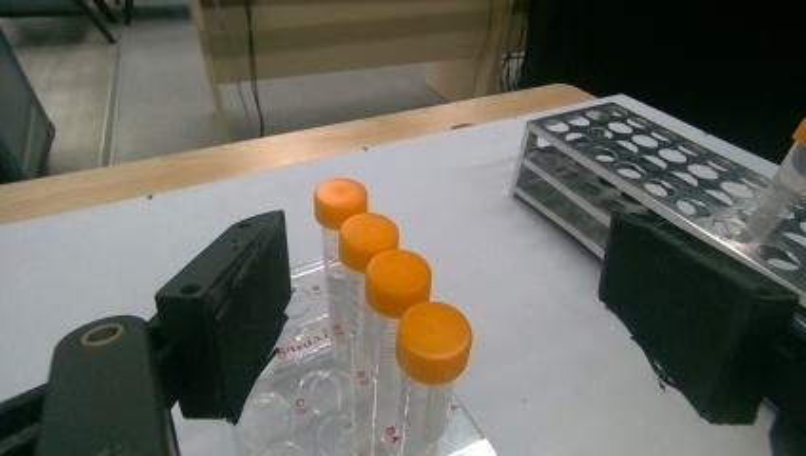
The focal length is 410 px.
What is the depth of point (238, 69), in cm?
138.2
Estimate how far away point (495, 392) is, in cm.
22.9
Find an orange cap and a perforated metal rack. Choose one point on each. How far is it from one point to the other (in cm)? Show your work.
Orange cap: pixel (434, 335), depth ≈ 11.1 cm
Perforated metal rack: pixel (609, 160), depth ≈ 29.2 cm
Offset in the image plane ≈ 15.8 cm
Depth offset = 29.2 − 11.1 = 18.1 cm
Straight-line distance = √(offset in the image plane² + depth offset²) = √(15.8² + 18.1²) = 24.0 cm
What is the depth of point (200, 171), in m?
0.41
